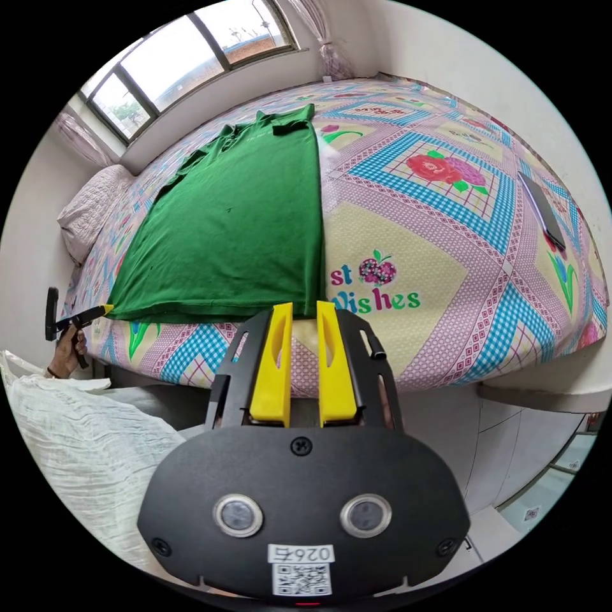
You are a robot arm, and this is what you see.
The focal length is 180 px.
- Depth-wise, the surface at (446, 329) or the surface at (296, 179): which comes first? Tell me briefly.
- It looks like the surface at (446, 329) is nearer.
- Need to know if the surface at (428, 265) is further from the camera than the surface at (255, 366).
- Yes.
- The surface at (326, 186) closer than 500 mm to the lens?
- Yes.
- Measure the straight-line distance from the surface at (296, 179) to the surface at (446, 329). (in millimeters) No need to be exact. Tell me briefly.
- I get 306 mm.
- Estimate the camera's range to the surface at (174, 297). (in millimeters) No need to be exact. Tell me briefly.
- 248 mm or so.
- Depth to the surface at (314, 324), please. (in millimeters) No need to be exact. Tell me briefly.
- Looks like 190 mm.
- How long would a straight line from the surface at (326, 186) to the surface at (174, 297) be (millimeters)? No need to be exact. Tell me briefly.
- Somewhere around 299 mm.
